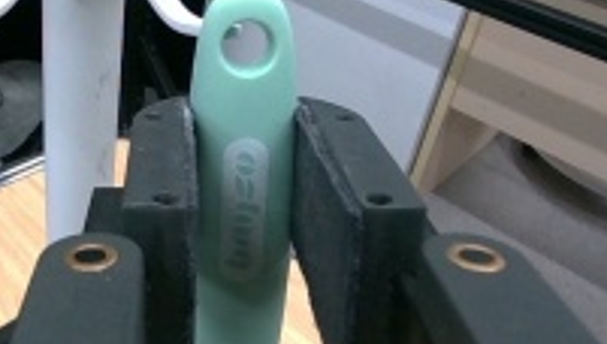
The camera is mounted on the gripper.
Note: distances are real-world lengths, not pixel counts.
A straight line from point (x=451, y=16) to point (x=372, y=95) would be 1.0ft long.
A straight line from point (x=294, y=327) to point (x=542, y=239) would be 4.5ft long.
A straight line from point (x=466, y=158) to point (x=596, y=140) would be 1.9ft long.
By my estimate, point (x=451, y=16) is 4.8ft from the camera.
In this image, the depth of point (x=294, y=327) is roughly 2.0ft.
